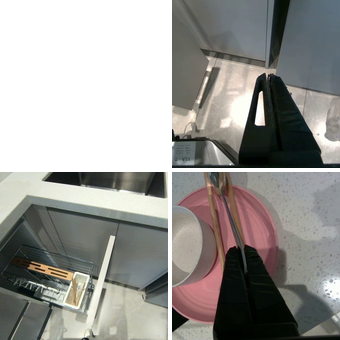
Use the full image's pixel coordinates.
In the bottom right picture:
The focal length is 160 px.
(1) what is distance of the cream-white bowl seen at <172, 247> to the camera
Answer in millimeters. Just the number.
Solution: 253
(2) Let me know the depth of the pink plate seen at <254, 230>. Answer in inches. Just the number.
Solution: 8.8
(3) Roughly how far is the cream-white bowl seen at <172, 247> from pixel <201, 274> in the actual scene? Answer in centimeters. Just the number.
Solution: 9.2
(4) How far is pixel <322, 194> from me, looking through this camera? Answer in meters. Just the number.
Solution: 0.206
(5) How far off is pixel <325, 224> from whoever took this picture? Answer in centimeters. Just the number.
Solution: 20.0
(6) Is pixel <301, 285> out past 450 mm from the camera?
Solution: nope
